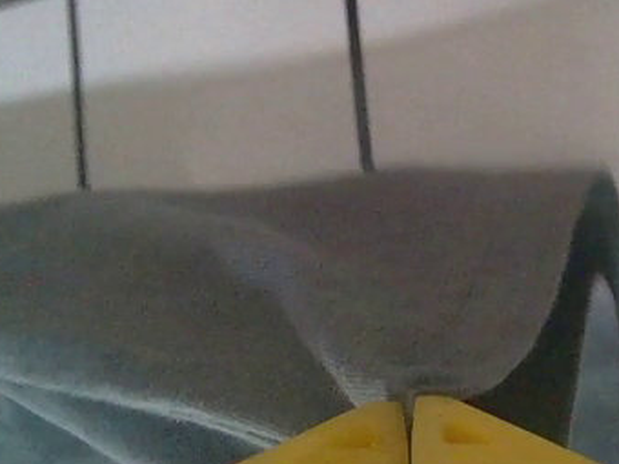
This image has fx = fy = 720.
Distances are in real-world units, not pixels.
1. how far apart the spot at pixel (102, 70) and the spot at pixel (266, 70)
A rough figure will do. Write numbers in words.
Six centimetres
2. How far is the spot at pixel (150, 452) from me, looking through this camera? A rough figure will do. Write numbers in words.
Twenty-two centimetres
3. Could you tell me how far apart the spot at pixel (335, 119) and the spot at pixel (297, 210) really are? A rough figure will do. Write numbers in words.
Three centimetres
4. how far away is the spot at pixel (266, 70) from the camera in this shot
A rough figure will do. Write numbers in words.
Twenty-one centimetres
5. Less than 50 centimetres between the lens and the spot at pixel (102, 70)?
Yes
